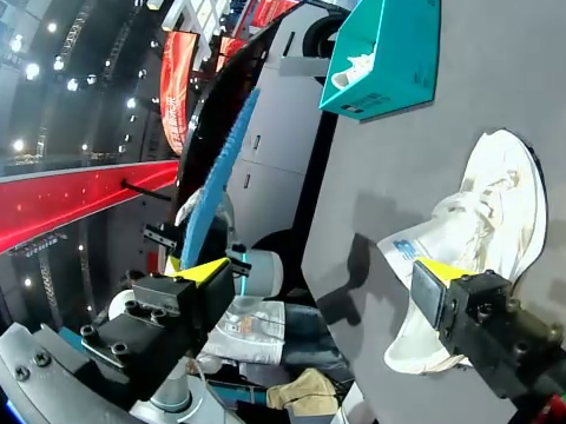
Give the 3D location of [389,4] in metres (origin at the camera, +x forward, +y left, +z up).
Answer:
(0.310, -0.185, 0.381)

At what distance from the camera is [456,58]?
29.3cm

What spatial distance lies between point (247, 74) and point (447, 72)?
2550 millimetres

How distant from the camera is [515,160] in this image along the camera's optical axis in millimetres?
160

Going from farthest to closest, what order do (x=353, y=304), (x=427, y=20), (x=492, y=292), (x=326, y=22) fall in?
(x=326, y=22)
(x=353, y=304)
(x=427, y=20)
(x=492, y=292)

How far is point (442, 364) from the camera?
18.4cm

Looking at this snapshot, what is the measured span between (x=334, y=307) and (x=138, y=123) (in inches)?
284.16

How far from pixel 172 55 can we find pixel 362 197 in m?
7.10

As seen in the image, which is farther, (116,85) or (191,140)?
(116,85)

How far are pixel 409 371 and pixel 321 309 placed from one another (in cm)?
58.1

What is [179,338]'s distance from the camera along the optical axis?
68 mm

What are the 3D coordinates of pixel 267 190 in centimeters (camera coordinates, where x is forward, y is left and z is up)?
(268.2, 17.2, 23.2)

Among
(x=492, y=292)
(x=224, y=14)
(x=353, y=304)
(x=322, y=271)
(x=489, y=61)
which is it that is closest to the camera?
(x=492, y=292)

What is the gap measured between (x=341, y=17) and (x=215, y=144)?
6.998 feet

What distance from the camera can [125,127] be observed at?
18.068 feet

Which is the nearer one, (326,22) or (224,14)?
(326,22)

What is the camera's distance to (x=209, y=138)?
2.61 meters

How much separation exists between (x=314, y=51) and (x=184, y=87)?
182.49 inches

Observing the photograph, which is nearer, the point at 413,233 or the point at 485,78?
the point at 413,233

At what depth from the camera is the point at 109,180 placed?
17.889ft

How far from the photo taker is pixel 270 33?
231.1cm

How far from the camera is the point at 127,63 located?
4.62m

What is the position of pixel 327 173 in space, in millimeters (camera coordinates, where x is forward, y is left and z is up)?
(975, -175, 152)
